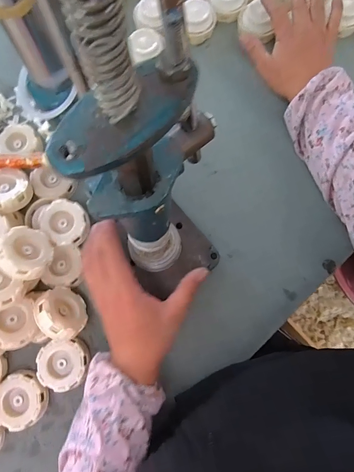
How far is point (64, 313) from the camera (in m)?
0.37
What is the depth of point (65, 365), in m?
0.37
